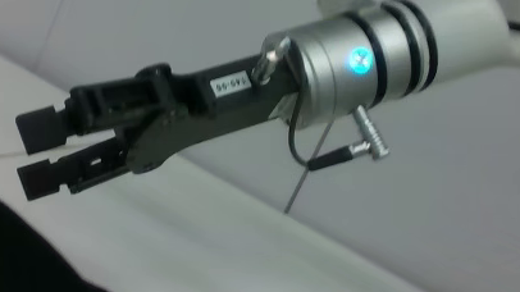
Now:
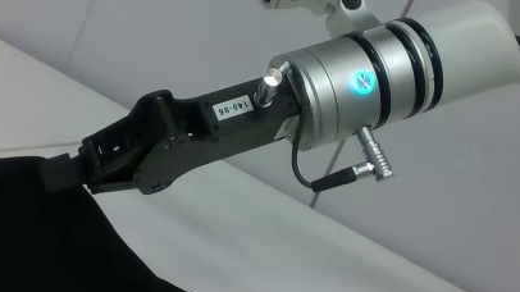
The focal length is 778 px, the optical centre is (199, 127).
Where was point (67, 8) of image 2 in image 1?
[36, 4]
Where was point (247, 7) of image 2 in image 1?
[223, 7]
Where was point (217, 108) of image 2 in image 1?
moved
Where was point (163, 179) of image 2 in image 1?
moved
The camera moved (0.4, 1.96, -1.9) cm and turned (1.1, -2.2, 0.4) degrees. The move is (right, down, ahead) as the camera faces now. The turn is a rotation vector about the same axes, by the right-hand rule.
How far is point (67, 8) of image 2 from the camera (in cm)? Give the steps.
Match in image 1: (36, 4)
Lens distortion: small
Without the rotation = (36, 4) rotated by (-1.1, 2.2, -0.4) degrees = (67, 21)
Parallax in y = 21 - 8 = 13 px
Pixels from centre = 21 - 127 = -106 px
Depth = (focal length * move down - pixels from centre * move ahead) / parallax = (778 * 1.96 - (-106) * (-1.9)) / 13 = (1524.88 - 201.4) / 13 = 1323.48 / 13 = 101.8 cm
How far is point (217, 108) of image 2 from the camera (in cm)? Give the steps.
Match in image 1: it moved, so can't triangulate
Estimated depth ~ 42.9 cm
